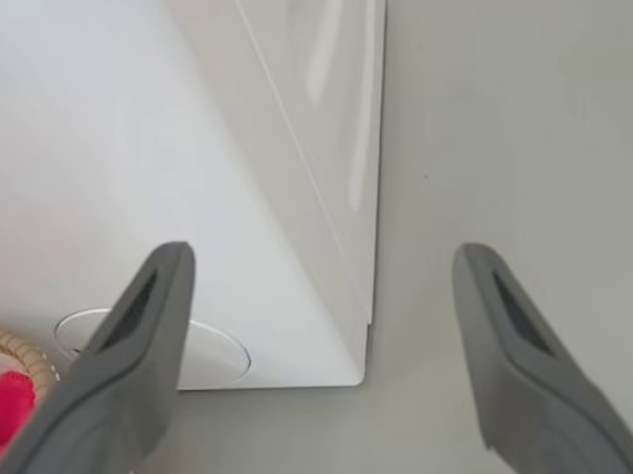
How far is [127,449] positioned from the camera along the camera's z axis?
0.080 meters

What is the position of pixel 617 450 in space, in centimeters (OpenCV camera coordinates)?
(3.2, 2.2, 7.1)

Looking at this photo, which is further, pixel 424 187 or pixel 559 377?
pixel 424 187

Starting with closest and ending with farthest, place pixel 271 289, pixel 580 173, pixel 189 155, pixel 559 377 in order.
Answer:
pixel 559 377, pixel 189 155, pixel 271 289, pixel 580 173

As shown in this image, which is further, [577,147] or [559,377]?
[577,147]

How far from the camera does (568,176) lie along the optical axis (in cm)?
48.3

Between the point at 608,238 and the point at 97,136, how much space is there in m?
0.346

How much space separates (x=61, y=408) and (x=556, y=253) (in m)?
0.419

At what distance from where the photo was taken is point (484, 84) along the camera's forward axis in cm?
56.2

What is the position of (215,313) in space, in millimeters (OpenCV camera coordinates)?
(-52, 38, 336)

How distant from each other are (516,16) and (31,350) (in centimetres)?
49.7

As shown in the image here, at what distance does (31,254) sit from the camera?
30.7 cm

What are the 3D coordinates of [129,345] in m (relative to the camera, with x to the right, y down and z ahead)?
(-0.024, 0.014, 0.084)

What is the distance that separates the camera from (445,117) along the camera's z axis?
0.550 meters

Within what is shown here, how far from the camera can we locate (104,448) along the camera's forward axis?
0.073 metres

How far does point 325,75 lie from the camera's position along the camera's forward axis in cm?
37.1

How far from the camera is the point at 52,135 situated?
0.237 m

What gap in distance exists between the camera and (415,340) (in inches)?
17.19

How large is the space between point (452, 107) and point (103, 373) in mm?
511

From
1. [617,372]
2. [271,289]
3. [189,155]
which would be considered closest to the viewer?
[189,155]

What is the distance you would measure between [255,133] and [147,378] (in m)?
0.180

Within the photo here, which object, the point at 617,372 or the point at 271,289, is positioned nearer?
the point at 271,289

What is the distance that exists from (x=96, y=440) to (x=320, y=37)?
32.5 centimetres
